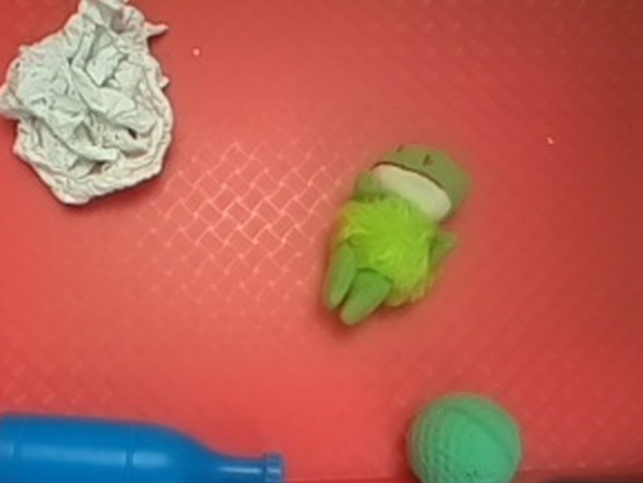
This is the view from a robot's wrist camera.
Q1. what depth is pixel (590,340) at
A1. Looks like 29.7 centimetres.

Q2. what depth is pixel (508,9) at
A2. Looks like 32.1 centimetres.

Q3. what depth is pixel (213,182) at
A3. Looks like 29.1 centimetres.

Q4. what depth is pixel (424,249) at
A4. Looks like 28.0 centimetres.

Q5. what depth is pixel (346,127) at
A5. Looks like 30.2 centimetres.

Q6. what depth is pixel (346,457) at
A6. Looks like 27.6 centimetres.

